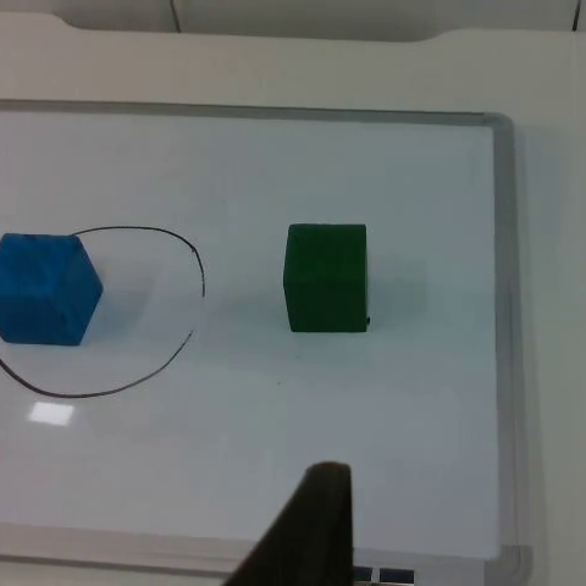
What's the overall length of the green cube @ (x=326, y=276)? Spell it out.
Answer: seven centimetres
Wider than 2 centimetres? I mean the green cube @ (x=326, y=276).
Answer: yes
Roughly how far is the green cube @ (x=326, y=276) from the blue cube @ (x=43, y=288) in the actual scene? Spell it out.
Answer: sixteen centimetres
